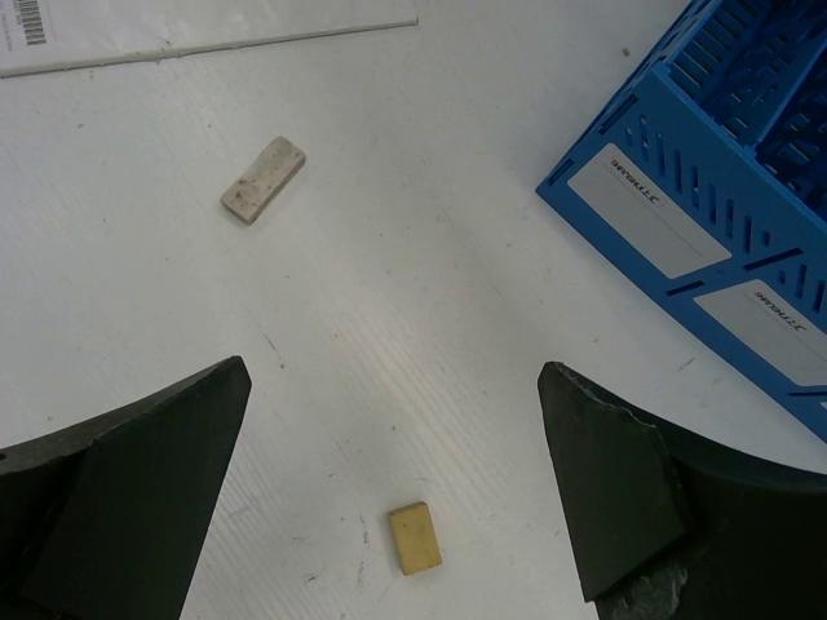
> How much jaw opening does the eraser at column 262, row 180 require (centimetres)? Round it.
Something like 2 cm.
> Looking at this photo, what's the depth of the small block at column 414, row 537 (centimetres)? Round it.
Approximately 27 cm.
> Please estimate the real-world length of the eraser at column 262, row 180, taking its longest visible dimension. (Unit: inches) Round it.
It's 2 in long.
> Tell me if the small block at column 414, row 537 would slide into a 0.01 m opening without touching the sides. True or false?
False
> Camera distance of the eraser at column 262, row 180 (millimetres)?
Looks like 294 mm.
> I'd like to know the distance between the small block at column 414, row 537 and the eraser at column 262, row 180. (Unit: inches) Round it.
About 9 in.
